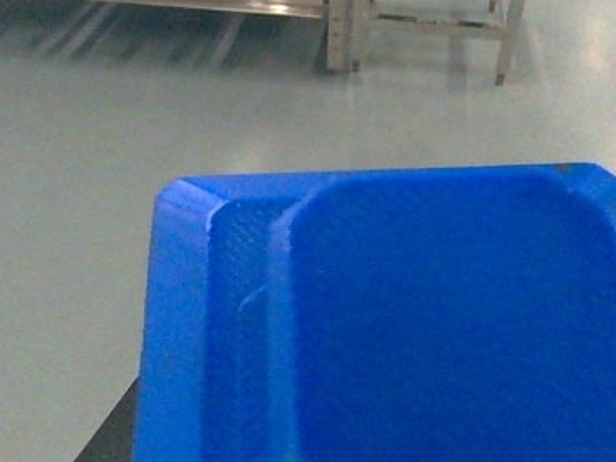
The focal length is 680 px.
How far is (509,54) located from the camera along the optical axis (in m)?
2.10

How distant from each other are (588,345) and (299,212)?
28 mm

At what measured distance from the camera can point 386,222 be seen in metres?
0.06

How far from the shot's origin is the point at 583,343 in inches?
2.38

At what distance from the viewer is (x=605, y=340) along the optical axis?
60 mm

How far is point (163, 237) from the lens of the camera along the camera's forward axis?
0.07 m

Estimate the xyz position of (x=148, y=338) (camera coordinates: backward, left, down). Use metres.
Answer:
(-0.066, 0.015, 0.010)

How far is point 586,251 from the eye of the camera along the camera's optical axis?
6.2cm

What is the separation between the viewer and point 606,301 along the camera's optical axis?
0.200ft

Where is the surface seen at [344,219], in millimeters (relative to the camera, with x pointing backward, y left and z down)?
(-63, -3, -1)

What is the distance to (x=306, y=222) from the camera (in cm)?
6.2

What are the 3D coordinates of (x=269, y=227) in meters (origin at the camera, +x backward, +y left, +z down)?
(-0.065, 0.004, 0.000)

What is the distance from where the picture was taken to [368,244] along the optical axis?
0.203ft
